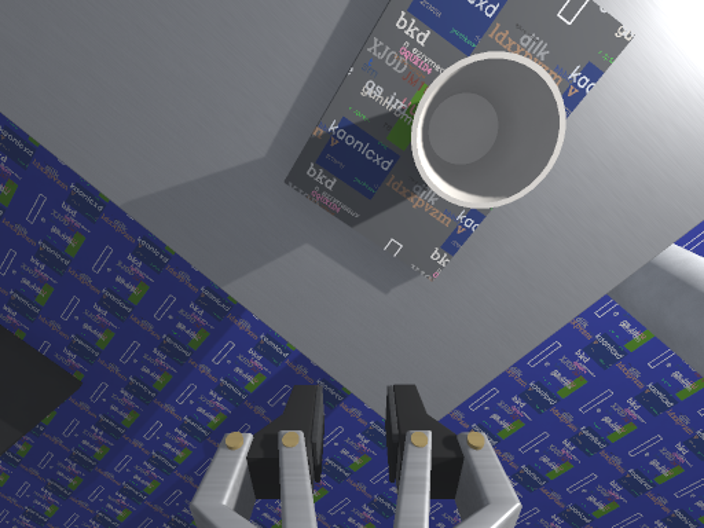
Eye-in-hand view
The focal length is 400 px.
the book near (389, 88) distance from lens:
28 centimeters
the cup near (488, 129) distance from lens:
28 centimeters
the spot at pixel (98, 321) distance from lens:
123 centimeters
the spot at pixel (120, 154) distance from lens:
34 centimeters
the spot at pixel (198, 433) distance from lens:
134 centimeters
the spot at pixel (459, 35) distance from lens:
26 centimeters
